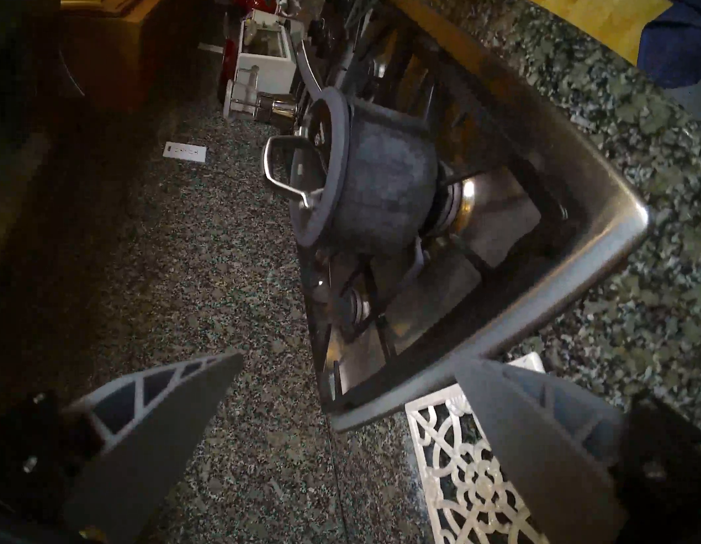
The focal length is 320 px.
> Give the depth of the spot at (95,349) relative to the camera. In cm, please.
The camera sees the spot at (95,349) at a depth of 48.8 centimetres.
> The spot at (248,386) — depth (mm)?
The distance between the lens and the spot at (248,386) is 562 millimetres.
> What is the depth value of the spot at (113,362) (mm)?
Measured from the camera, the spot at (113,362) is 491 millimetres away.
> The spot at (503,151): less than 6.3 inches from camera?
no
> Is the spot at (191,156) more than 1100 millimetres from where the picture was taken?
no
